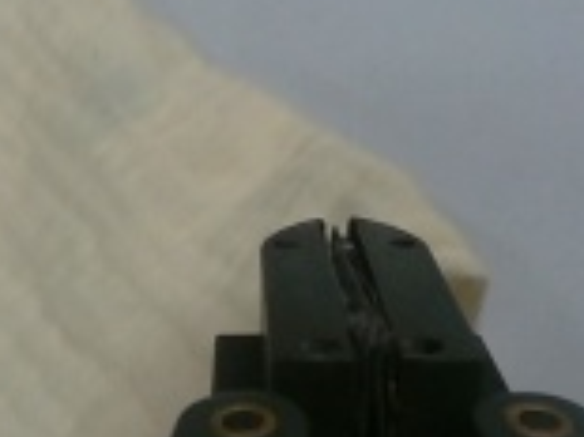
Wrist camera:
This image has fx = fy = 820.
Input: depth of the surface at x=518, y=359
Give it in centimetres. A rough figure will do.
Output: 14 centimetres
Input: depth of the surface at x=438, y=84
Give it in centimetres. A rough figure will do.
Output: 18 centimetres
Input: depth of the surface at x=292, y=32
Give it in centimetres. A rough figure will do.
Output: 19 centimetres
